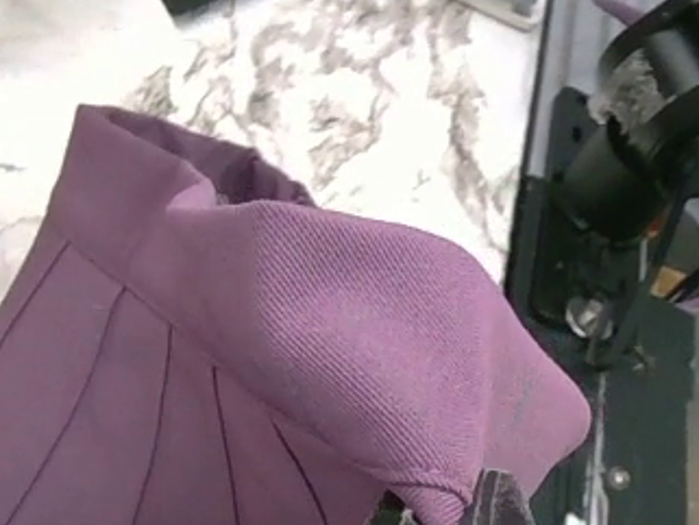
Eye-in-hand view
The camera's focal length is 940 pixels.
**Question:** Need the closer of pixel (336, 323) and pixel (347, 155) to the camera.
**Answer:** pixel (336, 323)

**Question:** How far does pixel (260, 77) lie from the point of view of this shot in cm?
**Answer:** 55.3cm

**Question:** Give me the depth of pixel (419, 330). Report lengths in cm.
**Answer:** 13.1cm

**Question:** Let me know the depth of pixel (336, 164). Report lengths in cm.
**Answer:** 53.7cm

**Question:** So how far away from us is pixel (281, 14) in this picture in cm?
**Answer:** 58.9cm

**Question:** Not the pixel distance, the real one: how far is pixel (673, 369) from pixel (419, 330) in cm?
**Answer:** 45.2cm

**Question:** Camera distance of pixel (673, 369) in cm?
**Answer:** 54.1cm

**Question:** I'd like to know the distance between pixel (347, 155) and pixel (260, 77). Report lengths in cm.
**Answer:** 6.4cm

